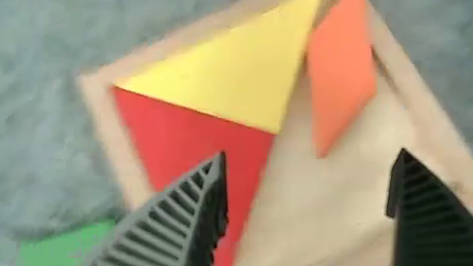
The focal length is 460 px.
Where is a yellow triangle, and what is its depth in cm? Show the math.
Pixel: (236, 77)
Edge pixels: (219, 34), (264, 129)
Span in the image = sqrt((264 - 219)^2 + (129 - 34)^2) = 105 px
True span: about 4.5 cm
Depth = focal length * true span / span in the image = 460 * 4.5 / 105 = 19.7 cm
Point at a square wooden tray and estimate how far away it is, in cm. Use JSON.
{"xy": [318, 232], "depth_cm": 17.6}
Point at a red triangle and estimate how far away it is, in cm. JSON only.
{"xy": [172, 137], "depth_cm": 18.5}
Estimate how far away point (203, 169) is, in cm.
11.2
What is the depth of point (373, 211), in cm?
17.8
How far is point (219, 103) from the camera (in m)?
0.19
